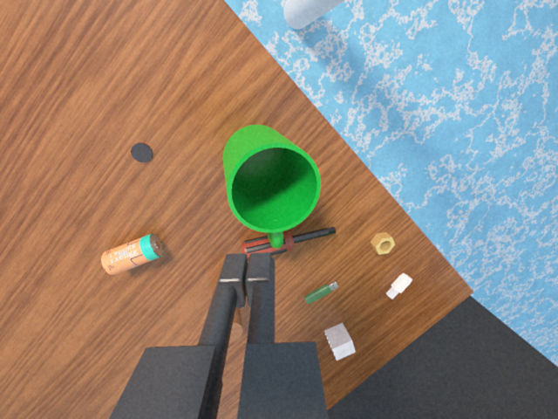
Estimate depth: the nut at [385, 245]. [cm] Approximately 34.8 centimetres
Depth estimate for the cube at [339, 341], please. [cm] Approximately 38.5 centimetres
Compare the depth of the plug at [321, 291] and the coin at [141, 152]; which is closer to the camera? The coin
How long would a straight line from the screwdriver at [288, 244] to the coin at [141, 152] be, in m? Approximately 0.175 metres
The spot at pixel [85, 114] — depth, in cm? Approximately 21.1 centimetres
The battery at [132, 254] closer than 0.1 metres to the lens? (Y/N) N
